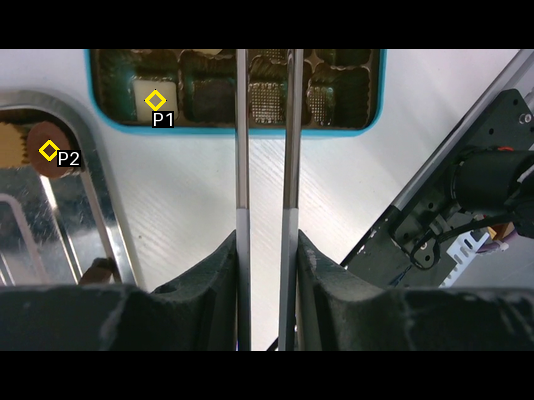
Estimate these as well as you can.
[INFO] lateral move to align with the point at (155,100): left by 0.08 meters
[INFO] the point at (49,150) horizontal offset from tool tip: left by 0.15 meters
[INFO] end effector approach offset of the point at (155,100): 0.09 meters
